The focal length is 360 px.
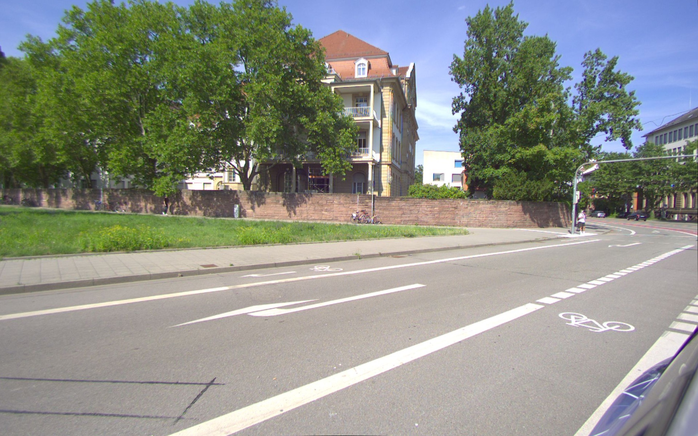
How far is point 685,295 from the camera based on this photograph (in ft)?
22.3

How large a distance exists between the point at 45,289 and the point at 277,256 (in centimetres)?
525

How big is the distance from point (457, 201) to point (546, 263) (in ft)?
62.8

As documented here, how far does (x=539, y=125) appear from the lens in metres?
30.2

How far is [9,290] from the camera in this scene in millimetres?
6246

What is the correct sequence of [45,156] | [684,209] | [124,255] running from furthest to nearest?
1. [684,209]
2. [45,156]
3. [124,255]

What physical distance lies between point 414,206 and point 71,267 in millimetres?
24149

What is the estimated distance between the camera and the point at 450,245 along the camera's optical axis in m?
15.1

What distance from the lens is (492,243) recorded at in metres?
17.0

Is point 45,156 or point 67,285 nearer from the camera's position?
point 67,285

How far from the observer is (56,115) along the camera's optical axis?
2986 centimetres

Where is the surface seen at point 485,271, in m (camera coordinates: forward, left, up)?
(9.34, -3.65, -1.43)

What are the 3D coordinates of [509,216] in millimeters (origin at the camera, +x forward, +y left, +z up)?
(30829, -14090, -205)

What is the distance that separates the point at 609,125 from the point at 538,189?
26.7ft

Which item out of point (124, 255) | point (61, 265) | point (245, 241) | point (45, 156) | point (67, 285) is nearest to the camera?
point (67, 285)

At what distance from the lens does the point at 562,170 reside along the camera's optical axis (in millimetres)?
30444

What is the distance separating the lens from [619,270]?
9.77 m

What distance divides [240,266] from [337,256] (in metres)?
3.12

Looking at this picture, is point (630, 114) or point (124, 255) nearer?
point (124, 255)

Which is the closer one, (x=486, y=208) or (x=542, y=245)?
(x=542, y=245)

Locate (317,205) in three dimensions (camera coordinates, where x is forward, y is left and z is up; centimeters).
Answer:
(2979, 223, 68)

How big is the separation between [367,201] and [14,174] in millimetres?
55920

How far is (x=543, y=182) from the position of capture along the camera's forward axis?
30529 mm
